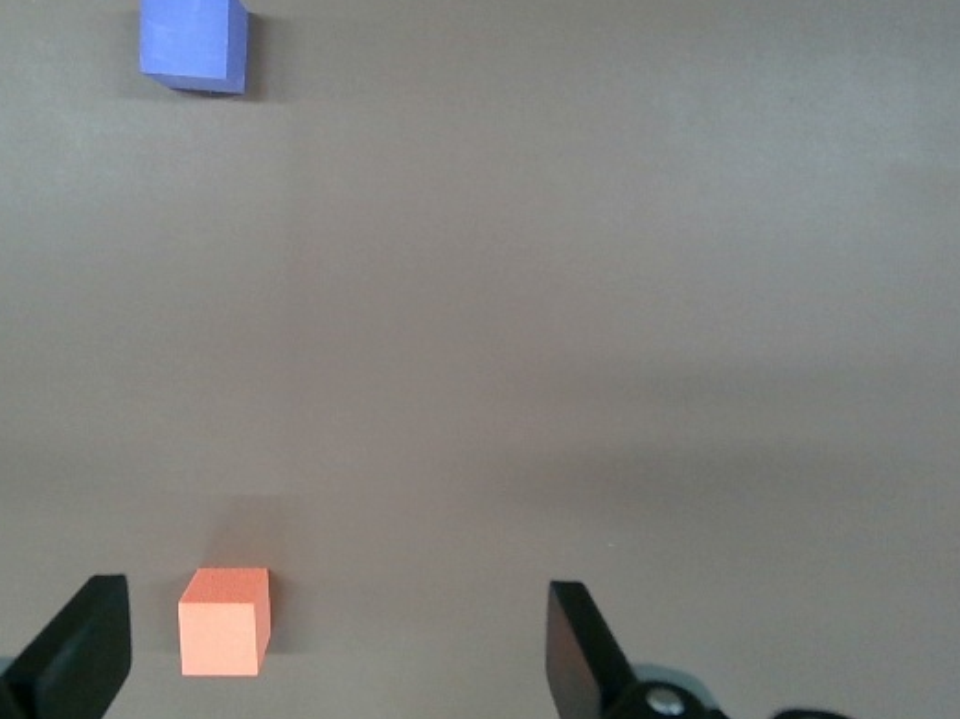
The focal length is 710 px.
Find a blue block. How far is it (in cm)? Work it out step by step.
Pixel: (194, 24)
Endpoints: (140, 33), (244, 40)
Size in pixels = √((244 - 140)² + (40 - 33)²) = 104 px
Real size ≈ 7.0 cm
Depth = focal length × real size / size in pixels = 710 × 7.0 / 104 = 47.8 cm
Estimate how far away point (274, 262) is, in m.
0.56
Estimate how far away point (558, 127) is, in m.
0.55
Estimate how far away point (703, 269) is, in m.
0.57
